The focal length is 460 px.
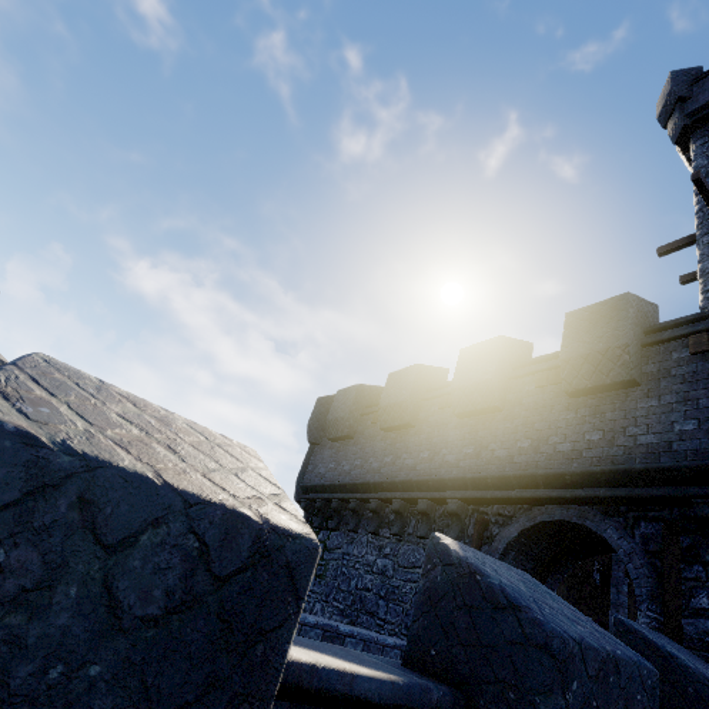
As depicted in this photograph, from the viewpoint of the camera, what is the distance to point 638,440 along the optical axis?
23.3 ft

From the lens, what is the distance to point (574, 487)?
775 centimetres

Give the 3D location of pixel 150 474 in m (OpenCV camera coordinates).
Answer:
(-0.70, 0.42, 1.63)

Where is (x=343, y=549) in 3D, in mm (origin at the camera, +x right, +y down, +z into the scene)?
(-271, 5647, 12942)

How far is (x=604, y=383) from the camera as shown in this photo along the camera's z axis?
789cm

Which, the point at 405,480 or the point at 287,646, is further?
the point at 405,480

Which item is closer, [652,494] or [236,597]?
[236,597]

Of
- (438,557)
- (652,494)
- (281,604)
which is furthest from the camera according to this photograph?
(652,494)

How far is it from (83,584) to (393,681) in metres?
1.89

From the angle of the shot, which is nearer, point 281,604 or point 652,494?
point 281,604

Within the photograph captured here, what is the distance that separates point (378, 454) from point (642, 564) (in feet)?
24.9

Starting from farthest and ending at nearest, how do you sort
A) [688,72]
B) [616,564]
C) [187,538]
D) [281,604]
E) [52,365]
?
1. [688,72]
2. [616,564]
3. [52,365]
4. [281,604]
5. [187,538]

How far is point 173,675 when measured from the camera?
4.85ft

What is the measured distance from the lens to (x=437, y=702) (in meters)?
2.58

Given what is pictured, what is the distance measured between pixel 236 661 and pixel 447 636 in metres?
2.03

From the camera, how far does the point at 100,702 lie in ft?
4.49

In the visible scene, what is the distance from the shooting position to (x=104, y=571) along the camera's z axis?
1.46 m

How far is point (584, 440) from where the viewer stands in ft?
26.0

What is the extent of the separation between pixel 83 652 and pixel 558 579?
10369 mm

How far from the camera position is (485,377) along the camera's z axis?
10236mm

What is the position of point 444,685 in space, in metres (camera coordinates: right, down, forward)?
(0.59, 2.15, 2.82)

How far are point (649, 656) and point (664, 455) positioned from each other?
10.7ft

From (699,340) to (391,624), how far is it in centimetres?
851
